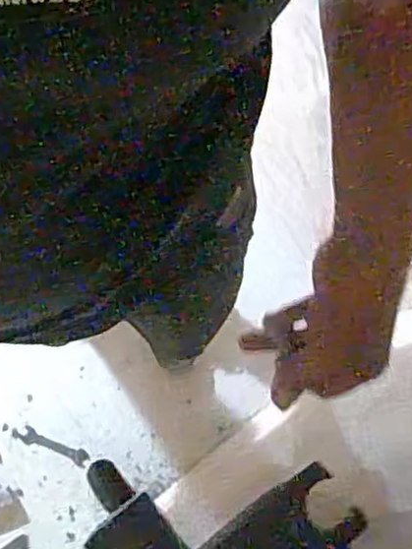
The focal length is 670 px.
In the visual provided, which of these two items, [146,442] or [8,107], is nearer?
[8,107]

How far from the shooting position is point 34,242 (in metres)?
0.43

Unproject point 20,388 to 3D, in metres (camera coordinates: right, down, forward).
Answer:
(-0.384, 0.235, 1.357)

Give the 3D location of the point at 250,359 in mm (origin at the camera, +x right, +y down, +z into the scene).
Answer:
(85, 166, 1307)

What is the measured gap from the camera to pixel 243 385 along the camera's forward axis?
1.31 m

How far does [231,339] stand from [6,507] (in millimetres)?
556

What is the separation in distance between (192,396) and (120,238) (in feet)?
3.13

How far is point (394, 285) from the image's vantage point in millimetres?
467

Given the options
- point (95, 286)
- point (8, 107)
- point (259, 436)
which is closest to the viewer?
point (8, 107)

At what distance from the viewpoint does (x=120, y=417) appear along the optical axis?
4.401 ft

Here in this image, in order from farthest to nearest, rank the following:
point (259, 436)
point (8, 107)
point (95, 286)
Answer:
point (259, 436) > point (95, 286) > point (8, 107)

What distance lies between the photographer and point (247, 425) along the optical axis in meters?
1.29

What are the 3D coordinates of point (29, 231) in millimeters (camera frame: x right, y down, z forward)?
(-115, -28, 429)

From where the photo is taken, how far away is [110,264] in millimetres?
442

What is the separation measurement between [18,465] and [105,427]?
0.629 feet

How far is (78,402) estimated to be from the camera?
1.35m

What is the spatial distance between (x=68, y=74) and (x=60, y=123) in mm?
32

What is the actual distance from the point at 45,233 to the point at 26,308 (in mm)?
52

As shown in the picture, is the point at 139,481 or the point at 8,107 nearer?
the point at 8,107

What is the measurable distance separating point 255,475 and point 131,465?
0.812 feet

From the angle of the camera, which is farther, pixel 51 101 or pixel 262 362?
pixel 262 362

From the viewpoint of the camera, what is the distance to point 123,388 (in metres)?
1.36

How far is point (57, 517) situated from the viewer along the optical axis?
1.29 meters
